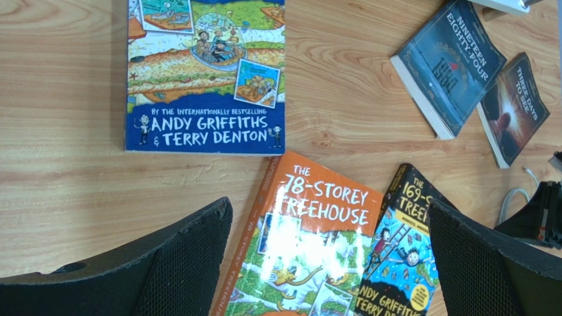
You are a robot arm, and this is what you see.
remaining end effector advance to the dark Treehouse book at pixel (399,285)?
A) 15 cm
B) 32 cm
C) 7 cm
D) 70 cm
C
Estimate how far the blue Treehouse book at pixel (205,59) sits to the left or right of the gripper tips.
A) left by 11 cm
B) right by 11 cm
A
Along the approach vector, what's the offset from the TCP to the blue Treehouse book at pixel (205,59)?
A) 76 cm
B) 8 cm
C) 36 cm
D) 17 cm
D
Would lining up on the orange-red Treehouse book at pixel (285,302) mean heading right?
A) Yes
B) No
B
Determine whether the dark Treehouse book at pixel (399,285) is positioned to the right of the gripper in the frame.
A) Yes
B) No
A
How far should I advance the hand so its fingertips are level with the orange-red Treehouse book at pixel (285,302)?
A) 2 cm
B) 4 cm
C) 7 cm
A
